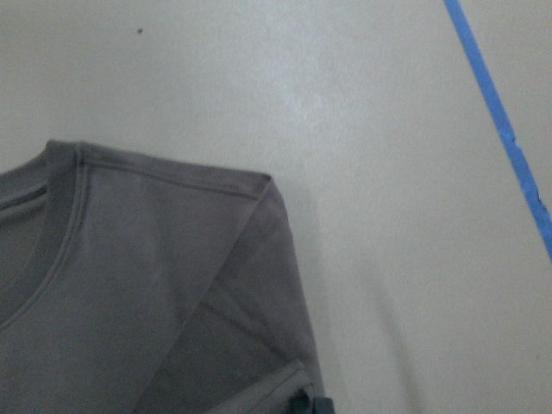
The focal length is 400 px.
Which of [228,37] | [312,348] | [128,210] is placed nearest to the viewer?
[312,348]

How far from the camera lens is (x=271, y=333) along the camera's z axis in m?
0.23

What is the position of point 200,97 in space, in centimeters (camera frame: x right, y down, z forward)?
(-5.2, -7.4, 27.1)

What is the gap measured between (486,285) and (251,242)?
0.475ft

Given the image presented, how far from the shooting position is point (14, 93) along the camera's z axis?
10.72 inches

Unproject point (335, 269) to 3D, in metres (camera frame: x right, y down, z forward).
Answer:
(0.036, 0.039, 0.244)

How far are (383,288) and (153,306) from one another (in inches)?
5.45

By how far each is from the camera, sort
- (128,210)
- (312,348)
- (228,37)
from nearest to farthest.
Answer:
1. (312,348)
2. (128,210)
3. (228,37)

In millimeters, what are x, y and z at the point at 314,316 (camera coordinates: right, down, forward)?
(22, 66, 238)

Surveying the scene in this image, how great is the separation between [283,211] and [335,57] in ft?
0.38

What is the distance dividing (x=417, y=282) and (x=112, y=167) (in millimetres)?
206

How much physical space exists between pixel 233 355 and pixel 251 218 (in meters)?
0.08

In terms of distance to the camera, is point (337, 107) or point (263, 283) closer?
point (263, 283)

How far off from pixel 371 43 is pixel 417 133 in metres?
0.07

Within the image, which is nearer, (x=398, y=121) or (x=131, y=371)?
(x=131, y=371)

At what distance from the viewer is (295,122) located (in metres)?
0.27

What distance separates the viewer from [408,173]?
10.15 inches

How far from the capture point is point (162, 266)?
0.24 metres

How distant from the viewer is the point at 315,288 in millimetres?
242

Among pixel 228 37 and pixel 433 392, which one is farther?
pixel 228 37

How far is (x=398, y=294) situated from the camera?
241 mm

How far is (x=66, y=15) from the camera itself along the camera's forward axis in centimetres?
28.6

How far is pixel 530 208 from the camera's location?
0.25 m
